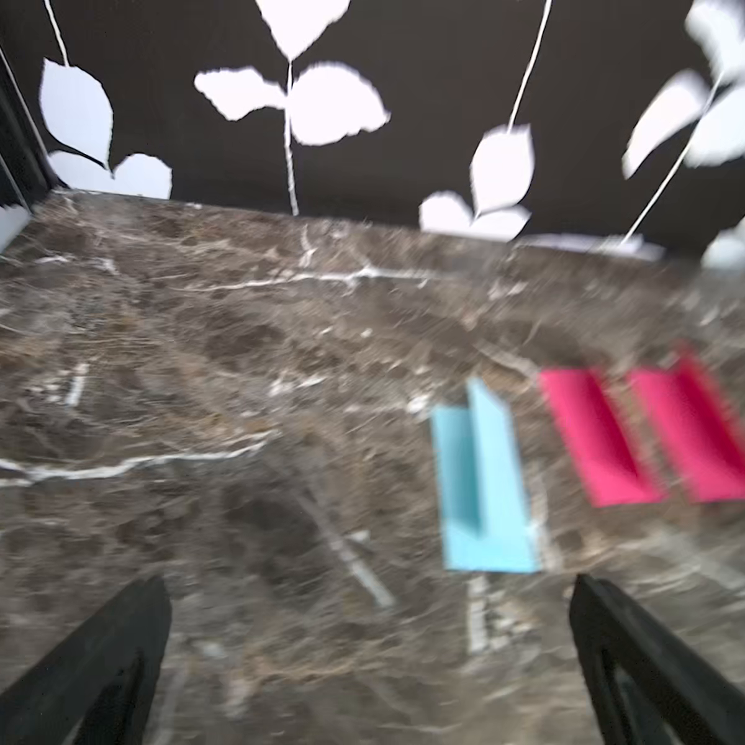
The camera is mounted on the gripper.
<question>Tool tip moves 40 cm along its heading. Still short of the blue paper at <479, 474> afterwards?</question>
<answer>No.</answer>
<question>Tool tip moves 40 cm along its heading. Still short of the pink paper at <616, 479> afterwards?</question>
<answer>No.</answer>
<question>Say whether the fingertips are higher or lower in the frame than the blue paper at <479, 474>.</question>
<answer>Lower.</answer>
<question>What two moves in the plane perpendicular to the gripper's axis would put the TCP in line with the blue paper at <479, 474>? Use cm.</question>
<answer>7.8 right, 11.6 down</answer>
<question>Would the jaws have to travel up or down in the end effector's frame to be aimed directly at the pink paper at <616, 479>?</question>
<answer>down</answer>
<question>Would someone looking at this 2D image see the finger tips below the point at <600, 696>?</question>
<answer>No.</answer>
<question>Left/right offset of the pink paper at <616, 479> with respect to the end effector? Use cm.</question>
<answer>18.2 right</answer>
